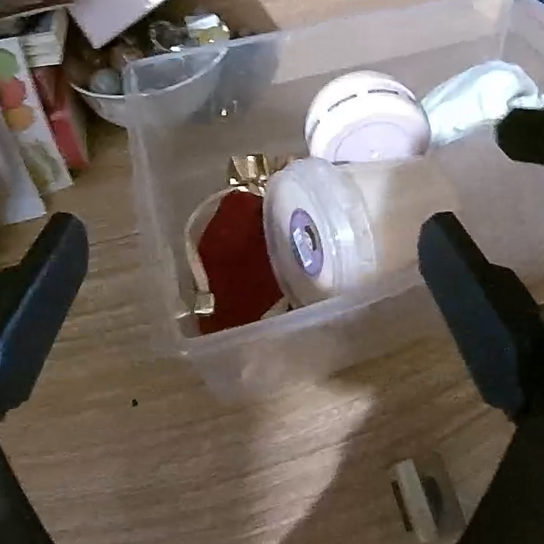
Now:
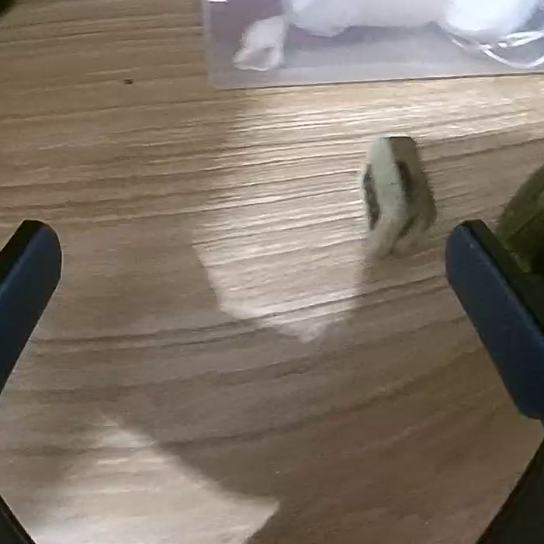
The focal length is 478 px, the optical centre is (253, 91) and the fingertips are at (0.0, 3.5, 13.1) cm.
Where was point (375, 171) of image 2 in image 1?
[403, 492]
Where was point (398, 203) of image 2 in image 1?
[429, 530]
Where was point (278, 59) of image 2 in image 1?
[286, 373]
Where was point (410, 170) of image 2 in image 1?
[439, 489]
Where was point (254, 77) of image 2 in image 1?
[264, 388]
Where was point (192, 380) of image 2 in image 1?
out of view
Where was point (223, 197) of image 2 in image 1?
[259, 522]
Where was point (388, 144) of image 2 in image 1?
[414, 469]
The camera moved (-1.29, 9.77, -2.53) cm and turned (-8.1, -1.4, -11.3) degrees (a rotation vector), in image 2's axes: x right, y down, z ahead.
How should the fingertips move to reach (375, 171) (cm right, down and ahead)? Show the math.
Match in image 1: (403, 492)
Lens distortion: too large to triangulate
Depth by eye ≈ 15.2 cm
Right of the camera = (x − centre x) × depth / focal length = (375 − 253) × 15.2 / 478 = 3.9 cm
Down from the camera = (y − centre y) × depth / focal length = (171 − 91) × 15.2 / 478 = 2.5 cm
Offset = (right, down, depth) − fingertips = (3.9, 2.5, 15.2) − (0.0, 3.5, 13.1) = (3.9, -1.0, 2.1) cm
Between the fingers? no
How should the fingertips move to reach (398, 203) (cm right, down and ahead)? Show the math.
Match in image 1: (429, 530)
Lens distortion: too large to triangulate
Depth by eye ≈ 13.9 cm
Right of the camera ≈ 4.4 cm
Down from the camera ≈ 3.4 cm
Offset = (right, down, depth) − fingertips = (4.4, 3.4, 13.9) − (0.0, 3.5, 13.1) = (4.4, -0.1, 0.8) cm
Between the fingers? maybe
